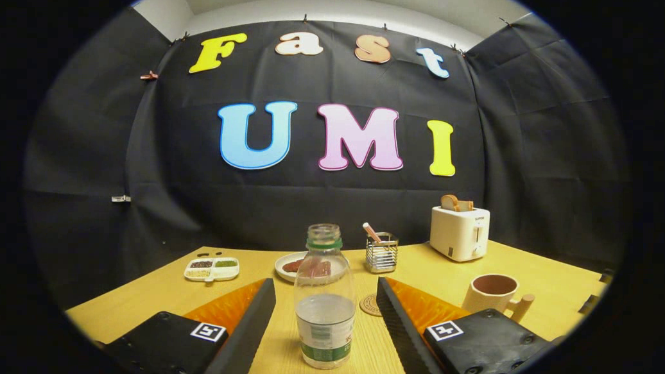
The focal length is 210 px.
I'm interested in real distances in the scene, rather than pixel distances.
<question>How far does point (167, 202) sit from point (474, 165)?</question>
<answer>146.1 cm</answer>
<question>Tell me if point (474, 165) is nearer to the camera than 38 cm. Reply YES or NO.</question>
<answer>NO</answer>
<question>How far off is point (334, 283) from whoever took this picture?</question>
<answer>16.8 cm</answer>
<question>Which is farther out, point (290, 276) or point (462, 60)?</question>
<answer>point (462, 60)</answer>
